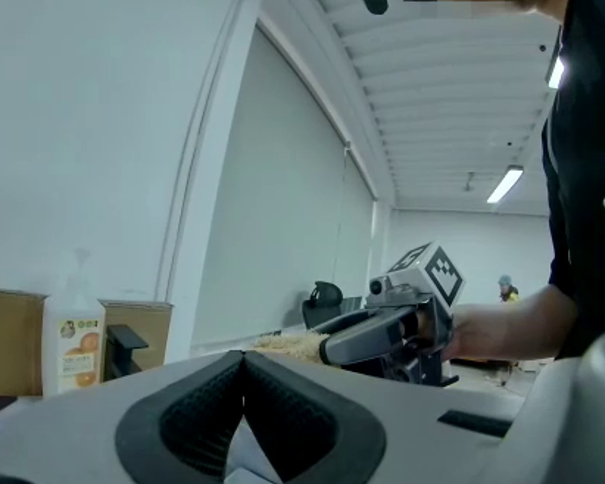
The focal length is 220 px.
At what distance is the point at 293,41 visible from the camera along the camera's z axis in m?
1.323

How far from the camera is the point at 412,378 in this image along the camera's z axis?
0.731 feet

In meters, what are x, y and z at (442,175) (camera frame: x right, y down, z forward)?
(2.461, -1.112, 3.682)

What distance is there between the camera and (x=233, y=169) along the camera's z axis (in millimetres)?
973

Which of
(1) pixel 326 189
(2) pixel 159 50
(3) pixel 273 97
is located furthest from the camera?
(1) pixel 326 189

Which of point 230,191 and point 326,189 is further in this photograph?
point 326,189

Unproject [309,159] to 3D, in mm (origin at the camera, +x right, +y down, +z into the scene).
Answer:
(76, -659, 1752)

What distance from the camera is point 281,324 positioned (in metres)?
1.424

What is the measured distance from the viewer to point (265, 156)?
1.212 metres

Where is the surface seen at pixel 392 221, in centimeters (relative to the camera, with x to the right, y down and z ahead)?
(187.1, -41.9, 466.8)

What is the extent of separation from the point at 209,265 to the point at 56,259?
0.611 meters

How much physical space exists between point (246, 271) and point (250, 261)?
2.34 inches

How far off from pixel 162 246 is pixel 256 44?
1448mm

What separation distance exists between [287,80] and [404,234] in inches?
150.79

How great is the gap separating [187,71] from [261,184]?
70.6 cm

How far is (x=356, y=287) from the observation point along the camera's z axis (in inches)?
129.00

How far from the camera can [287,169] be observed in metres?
1.435

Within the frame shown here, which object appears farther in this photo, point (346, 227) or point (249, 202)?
point (346, 227)

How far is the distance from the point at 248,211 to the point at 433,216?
450.4 centimetres

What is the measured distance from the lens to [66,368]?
18.7 cm

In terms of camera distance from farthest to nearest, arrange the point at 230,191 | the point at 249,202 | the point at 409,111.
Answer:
the point at 409,111 > the point at 249,202 > the point at 230,191

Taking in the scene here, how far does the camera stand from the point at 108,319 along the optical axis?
326 millimetres

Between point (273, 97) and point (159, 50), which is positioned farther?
point (273, 97)
